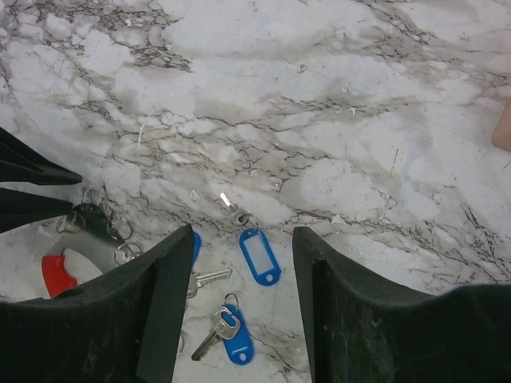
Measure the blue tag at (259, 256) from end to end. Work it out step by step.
Real span: about 4.9 cm
Opposite edges: (247, 229), (272, 284)
Span in the image = sqrt((272 - 247)^2 + (284 - 229)^2) = 60 px
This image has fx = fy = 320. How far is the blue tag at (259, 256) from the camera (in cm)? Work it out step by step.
Distance = focal length * real span / span in the image = 320 * 4.9 / 60 = 26.1 cm
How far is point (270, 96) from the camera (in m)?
0.27
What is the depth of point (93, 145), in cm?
30.2
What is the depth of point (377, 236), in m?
0.24
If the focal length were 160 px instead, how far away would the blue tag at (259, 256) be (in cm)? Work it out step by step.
Distance = focal length * real span / span in the image = 160 * 4.9 / 60 = 13.1 cm
